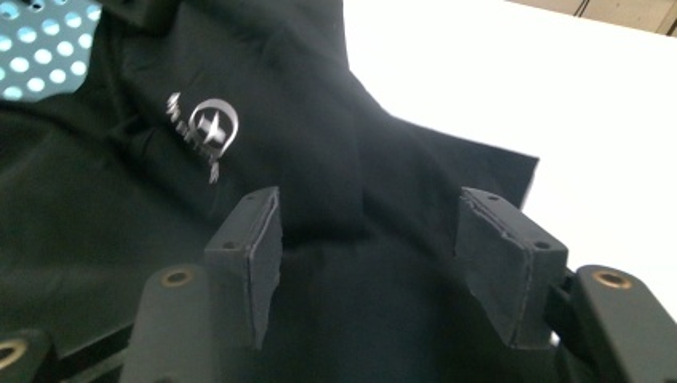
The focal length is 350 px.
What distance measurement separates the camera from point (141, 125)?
7.16 inches

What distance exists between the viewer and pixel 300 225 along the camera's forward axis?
15.3 cm

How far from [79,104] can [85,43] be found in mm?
88

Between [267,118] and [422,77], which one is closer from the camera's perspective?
[267,118]

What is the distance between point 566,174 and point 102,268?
0.23 metres

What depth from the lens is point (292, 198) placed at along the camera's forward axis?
15.1cm

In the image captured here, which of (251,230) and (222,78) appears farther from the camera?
(222,78)

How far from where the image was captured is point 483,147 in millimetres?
202

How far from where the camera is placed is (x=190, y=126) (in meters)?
0.17

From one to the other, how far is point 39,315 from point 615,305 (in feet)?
0.58

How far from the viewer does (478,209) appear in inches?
3.54

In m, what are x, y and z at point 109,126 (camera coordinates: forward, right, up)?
(0.187, -0.124, 0.035)

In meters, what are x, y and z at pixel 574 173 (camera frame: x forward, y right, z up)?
(0.188, 0.129, 0.010)

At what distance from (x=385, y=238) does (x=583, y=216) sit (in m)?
0.10

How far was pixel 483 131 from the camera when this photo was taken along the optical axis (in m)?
0.22

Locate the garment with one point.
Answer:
(320, 120)

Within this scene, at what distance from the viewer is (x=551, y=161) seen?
0.20 meters

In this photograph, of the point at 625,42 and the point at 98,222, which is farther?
the point at 625,42
